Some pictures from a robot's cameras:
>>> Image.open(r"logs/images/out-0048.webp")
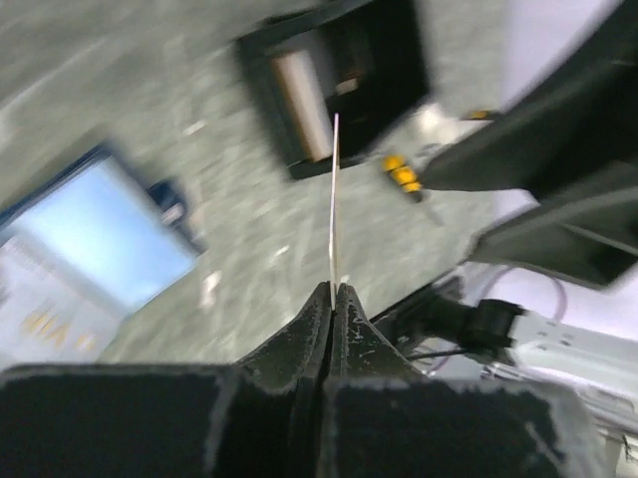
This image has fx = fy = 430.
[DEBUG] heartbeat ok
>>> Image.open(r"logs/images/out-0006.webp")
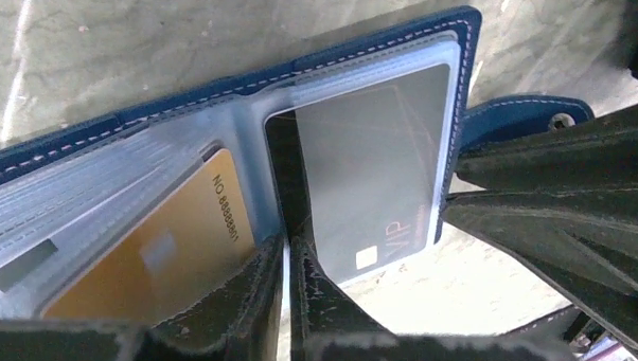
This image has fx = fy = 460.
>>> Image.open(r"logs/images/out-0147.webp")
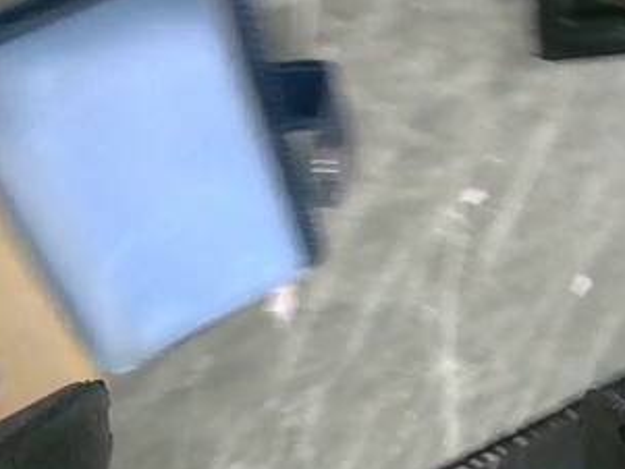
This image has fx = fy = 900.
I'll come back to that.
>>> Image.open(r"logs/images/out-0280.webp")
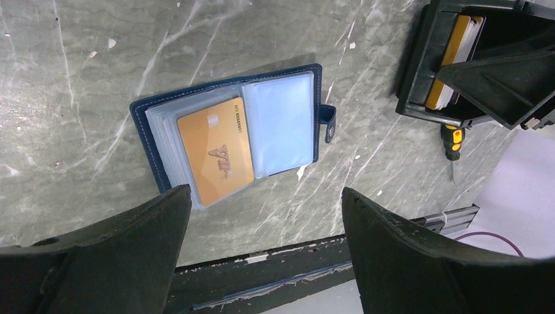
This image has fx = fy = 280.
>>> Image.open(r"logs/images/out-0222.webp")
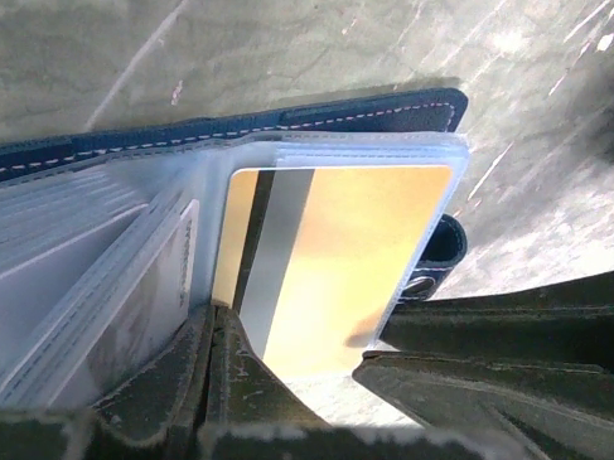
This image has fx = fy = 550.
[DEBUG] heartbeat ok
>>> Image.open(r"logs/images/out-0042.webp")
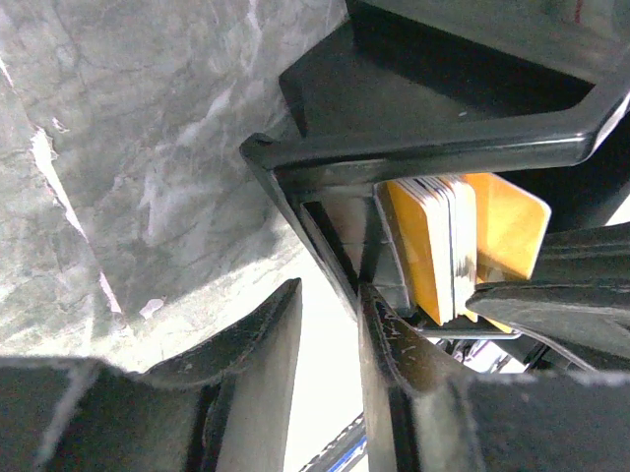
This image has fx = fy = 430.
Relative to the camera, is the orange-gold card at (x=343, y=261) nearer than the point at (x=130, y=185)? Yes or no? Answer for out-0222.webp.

No.

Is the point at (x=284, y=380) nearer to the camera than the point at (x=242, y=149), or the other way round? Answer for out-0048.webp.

The point at (x=284, y=380).

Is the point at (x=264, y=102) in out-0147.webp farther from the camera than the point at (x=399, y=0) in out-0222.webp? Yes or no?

Yes.

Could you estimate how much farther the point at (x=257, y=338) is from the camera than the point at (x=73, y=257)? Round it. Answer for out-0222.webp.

6 cm.

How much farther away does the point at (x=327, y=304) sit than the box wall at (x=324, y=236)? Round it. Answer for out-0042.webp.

10 cm.

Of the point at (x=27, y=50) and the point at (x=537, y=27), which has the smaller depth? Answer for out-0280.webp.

The point at (x=27, y=50).

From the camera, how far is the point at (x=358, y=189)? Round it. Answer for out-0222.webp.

13 cm.

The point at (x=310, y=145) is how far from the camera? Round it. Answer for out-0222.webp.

12 cm.

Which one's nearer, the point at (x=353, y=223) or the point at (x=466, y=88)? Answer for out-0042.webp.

The point at (x=466, y=88).

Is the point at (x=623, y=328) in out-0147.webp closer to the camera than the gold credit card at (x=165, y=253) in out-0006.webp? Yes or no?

No.

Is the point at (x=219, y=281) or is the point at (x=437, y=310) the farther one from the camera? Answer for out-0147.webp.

The point at (x=437, y=310).

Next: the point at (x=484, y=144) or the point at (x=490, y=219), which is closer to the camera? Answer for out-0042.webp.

The point at (x=484, y=144).

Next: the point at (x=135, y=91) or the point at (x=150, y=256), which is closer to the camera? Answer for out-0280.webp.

The point at (x=150, y=256).

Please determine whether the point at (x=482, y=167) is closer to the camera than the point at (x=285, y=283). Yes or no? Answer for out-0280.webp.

No.

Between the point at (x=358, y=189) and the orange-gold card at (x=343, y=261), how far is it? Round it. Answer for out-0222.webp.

2 cm.

